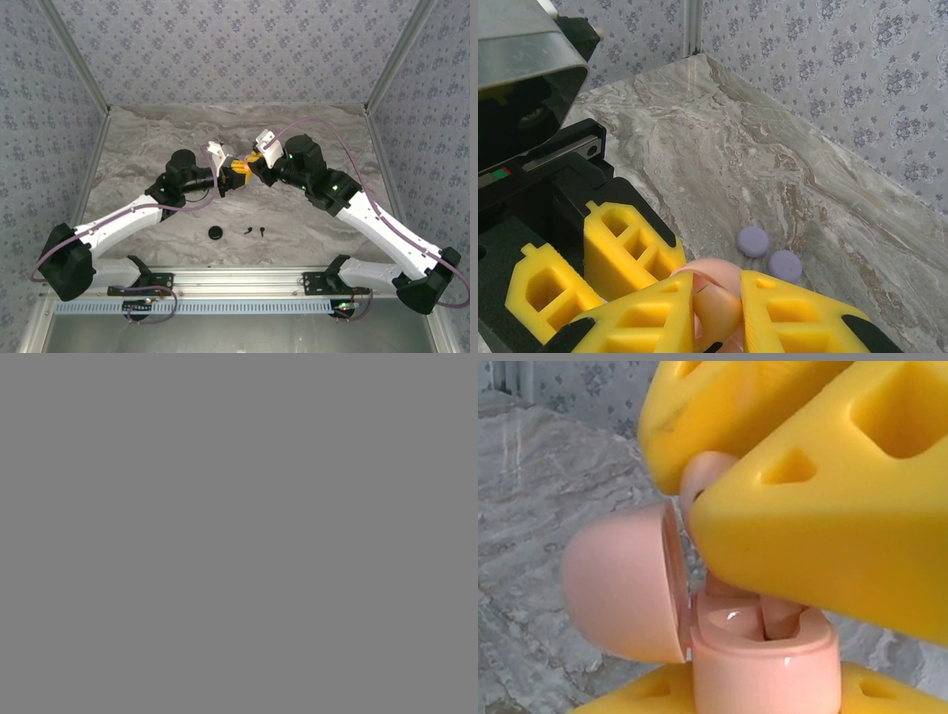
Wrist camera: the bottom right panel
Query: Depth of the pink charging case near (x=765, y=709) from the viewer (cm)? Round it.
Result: ~7 cm
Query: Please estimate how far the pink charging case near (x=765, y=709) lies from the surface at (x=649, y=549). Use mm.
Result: ~24 mm
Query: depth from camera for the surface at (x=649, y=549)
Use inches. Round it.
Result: ~3 in
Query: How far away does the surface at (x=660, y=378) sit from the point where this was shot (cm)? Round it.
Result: ~8 cm
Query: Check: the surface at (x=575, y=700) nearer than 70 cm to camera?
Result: Yes
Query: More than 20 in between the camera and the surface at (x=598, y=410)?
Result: Yes
